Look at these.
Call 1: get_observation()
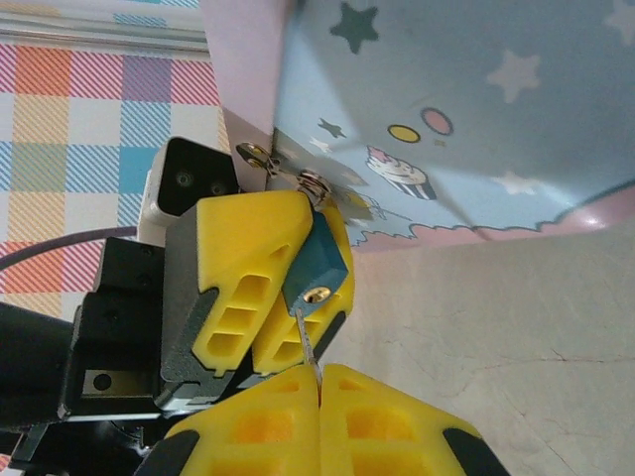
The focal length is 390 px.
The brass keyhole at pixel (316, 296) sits 4.6 inches from the camera.
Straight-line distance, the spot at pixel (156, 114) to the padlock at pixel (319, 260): 28.4 inches.
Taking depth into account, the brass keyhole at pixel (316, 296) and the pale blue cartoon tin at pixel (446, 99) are 2.9 inches apart.
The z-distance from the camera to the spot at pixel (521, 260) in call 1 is 7.1 inches.
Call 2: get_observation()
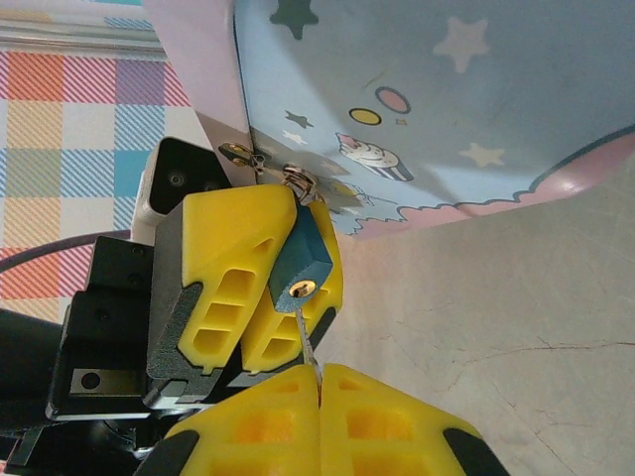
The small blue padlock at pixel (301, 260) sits 4.3 inches from the camera.
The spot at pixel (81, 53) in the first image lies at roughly 27.8 inches from the camera.
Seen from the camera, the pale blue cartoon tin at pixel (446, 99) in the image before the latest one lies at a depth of 2.2 inches.
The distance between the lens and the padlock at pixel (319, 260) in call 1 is 4.3 inches.
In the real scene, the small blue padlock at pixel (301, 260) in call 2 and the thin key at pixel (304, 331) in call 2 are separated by 1.1 inches, point to point.
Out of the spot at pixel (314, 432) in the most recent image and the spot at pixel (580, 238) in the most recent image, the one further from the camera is the spot at pixel (580, 238) in the most recent image.
